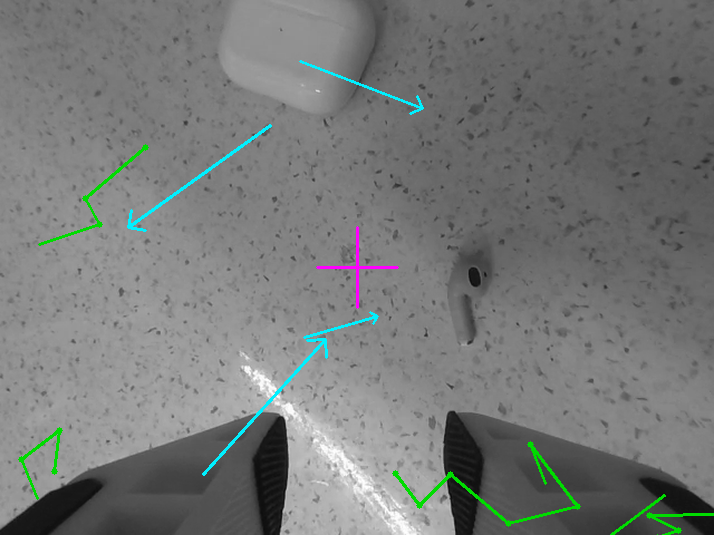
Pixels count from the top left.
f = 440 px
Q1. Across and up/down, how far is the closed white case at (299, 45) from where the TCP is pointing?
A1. left by 2.3 centimetres / up by 7.6 centimetres

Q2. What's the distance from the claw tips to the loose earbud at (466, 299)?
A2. 8.0 centimetres

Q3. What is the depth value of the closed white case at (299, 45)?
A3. 15.7 centimetres

